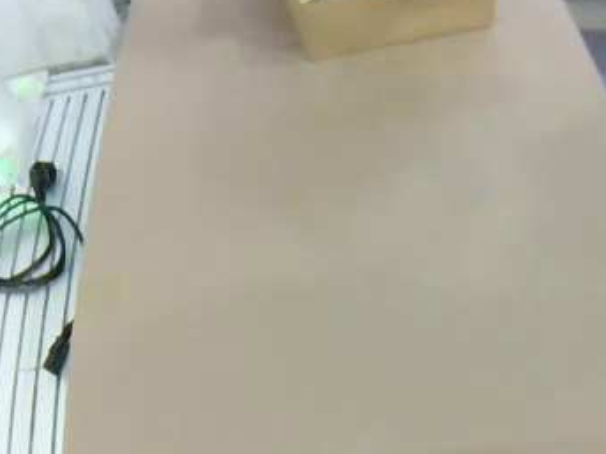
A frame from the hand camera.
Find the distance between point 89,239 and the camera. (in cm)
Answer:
Approx. 65.3 centimetres.
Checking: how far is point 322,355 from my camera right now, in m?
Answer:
Approx. 0.554 metres.
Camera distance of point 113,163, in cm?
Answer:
Approx. 71.0 centimetres.
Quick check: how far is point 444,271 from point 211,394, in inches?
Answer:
Approx. 9.5 inches.
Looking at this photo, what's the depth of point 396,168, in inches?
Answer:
Approx. 26.1 inches.
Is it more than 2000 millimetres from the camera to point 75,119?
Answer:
Nope.
